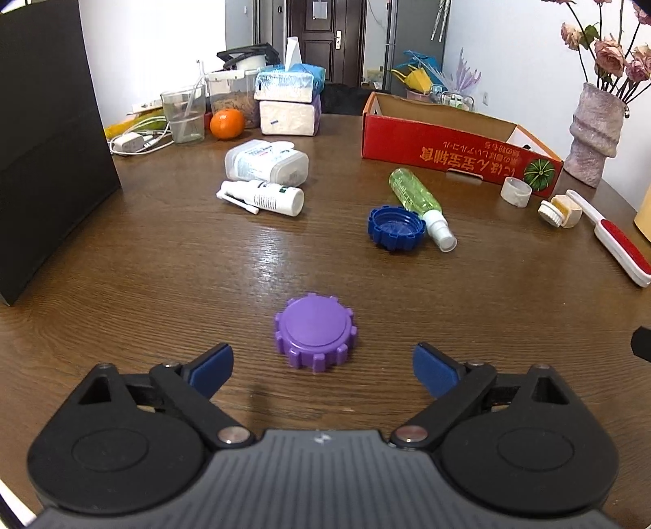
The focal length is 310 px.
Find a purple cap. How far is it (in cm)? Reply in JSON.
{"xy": [315, 329], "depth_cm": 18.4}
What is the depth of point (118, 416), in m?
0.055
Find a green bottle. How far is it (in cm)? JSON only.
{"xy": [405, 184], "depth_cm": 31.4}
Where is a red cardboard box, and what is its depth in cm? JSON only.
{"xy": [403, 131], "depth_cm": 38.4}
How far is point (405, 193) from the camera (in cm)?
30.8
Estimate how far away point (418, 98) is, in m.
2.235
